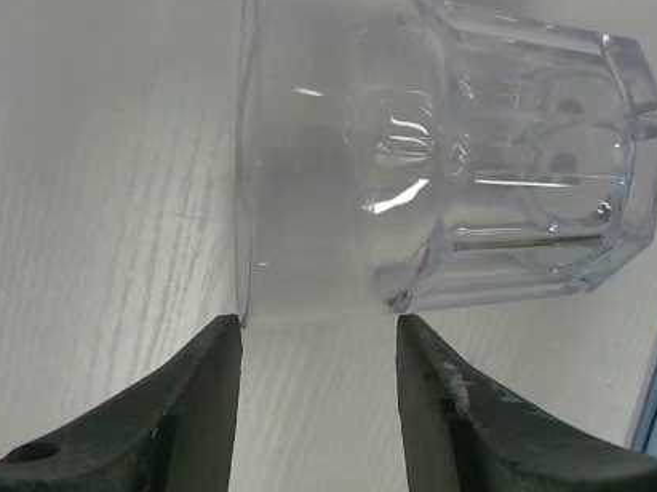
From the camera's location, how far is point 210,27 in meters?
0.18

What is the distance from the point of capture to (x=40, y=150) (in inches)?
7.18

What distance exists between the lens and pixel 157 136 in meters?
0.18

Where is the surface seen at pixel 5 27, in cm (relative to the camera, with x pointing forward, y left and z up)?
(17.6, 9.2, 6.2)

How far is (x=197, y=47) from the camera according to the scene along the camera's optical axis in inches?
7.10

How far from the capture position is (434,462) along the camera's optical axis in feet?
0.32

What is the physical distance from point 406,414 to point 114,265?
10.5cm

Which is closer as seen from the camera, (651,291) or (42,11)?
(42,11)

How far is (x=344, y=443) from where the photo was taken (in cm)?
20.2

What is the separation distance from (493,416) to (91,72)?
0.492 ft

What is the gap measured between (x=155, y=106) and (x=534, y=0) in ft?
0.38

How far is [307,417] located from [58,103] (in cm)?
12.2

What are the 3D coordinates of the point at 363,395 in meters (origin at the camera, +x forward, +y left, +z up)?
(0.200, -0.011, -0.048)

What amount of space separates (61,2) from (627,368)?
207 millimetres

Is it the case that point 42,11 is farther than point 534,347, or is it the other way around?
point 534,347

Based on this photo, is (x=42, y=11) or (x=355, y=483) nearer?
(x=42, y=11)

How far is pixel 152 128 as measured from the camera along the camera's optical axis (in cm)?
18.3

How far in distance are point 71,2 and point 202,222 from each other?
0.239 feet

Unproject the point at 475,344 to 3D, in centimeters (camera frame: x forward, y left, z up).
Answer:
(19.9, -4.7, -3.1)

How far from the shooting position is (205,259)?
19.0cm

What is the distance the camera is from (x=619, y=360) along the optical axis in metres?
0.20
